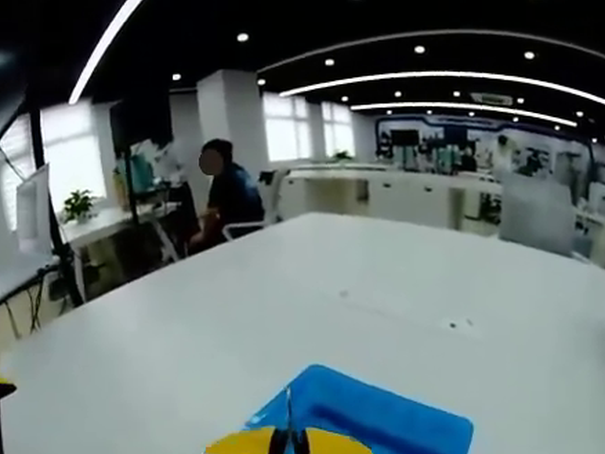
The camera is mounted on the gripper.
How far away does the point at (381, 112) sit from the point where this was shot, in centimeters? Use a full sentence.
In camera coordinates, the point at (381, 112) has a depth of 577.3 cm.
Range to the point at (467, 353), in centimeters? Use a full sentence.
The distance from the camera to the point at (467, 353) is 32.2 cm.
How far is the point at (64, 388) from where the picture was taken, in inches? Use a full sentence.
Along the camera's viewing axis, the point at (64, 388) is 10.6 in out.
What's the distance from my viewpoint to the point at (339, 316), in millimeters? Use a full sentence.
The distance from the camera to the point at (339, 316) is 440 mm.
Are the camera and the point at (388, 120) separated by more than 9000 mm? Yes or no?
no
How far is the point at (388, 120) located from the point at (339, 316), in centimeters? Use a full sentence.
The segment joining the point at (388, 120) and the point at (339, 316) has a length of 607.4 cm.
